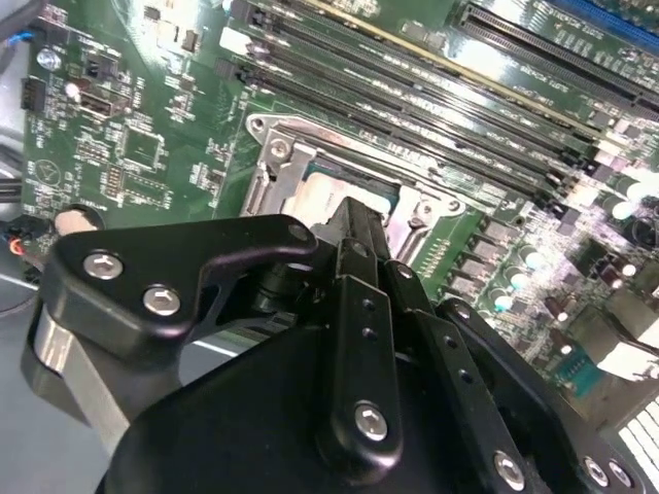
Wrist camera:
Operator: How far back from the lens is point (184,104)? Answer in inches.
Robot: The camera is 6.8 in from point (184,104).
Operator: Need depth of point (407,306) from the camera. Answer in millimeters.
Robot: It's 107 mm away.
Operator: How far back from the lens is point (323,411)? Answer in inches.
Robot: 2.5 in from the camera.
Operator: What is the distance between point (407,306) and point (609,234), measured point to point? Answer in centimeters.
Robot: 14.1 cm or so.
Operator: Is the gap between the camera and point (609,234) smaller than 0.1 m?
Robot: no
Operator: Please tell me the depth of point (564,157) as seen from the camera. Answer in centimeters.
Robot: 16.9 cm from the camera.
